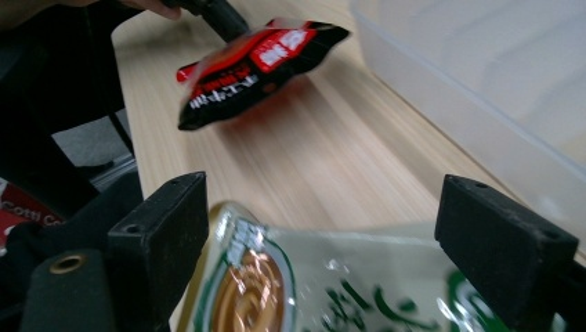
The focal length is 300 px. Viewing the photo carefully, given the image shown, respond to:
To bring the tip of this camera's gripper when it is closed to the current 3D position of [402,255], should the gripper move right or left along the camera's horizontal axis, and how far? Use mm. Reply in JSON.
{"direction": "right", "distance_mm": 43}

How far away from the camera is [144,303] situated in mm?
63

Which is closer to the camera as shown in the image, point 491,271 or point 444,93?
point 491,271

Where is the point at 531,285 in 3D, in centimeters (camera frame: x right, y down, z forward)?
(5.2, 2.6, 6.4)

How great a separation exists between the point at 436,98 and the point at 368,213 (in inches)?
2.87

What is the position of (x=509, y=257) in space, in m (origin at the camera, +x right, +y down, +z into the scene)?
(0.051, 0.021, 0.070)

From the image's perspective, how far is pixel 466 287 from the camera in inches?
5.14

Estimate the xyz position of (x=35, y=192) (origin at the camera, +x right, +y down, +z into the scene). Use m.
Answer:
(-0.310, 0.033, 0.358)

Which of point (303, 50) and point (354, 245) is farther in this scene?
point (303, 50)

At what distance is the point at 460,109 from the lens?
0.485ft

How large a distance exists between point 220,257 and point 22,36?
0.306 metres

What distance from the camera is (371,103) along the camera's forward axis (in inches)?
8.28

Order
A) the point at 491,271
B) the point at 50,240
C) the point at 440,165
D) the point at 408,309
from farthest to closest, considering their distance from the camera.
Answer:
the point at 50,240 > the point at 440,165 > the point at 408,309 > the point at 491,271

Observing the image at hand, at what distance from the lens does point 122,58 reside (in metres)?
0.344

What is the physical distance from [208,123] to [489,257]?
158mm

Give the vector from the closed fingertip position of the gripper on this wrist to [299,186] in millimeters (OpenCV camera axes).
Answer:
(-5, 6, 76)

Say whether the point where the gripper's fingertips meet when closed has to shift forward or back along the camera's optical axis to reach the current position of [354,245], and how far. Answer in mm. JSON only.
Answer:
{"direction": "forward", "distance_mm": 34}

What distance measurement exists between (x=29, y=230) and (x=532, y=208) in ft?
1.341

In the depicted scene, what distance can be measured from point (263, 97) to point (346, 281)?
0.113 metres

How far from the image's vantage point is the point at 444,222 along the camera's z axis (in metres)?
0.094

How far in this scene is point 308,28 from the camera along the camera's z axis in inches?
7.46

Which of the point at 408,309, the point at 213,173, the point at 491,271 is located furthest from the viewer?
the point at 213,173

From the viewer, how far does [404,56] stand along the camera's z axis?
0.164m

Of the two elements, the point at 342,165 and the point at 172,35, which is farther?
the point at 172,35

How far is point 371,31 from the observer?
0.181 meters

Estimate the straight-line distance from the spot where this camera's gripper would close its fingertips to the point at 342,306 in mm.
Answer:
63

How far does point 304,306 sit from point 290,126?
0.123 meters
